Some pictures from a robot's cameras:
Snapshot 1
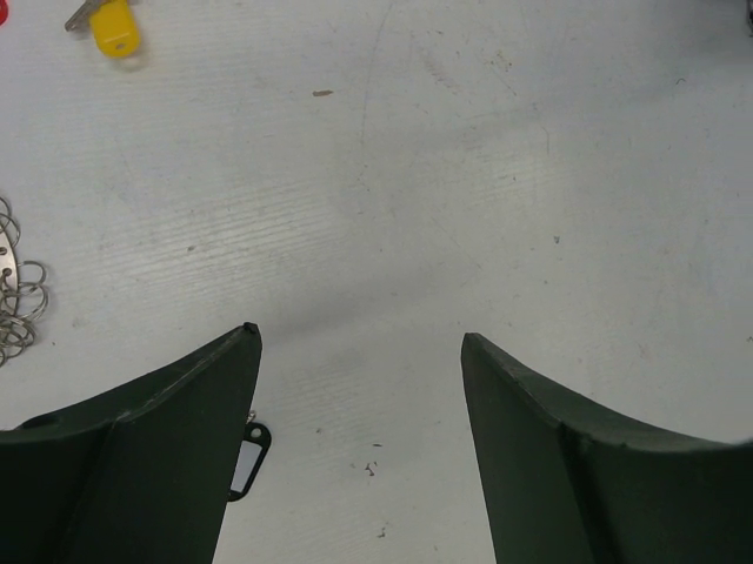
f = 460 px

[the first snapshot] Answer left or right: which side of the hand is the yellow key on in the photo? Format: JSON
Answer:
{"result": "left"}
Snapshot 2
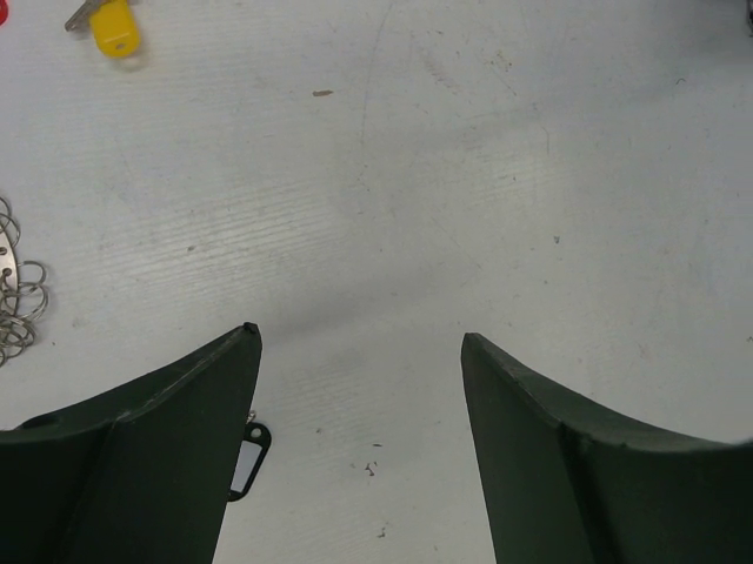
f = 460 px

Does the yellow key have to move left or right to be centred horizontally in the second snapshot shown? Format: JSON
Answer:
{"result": "right"}
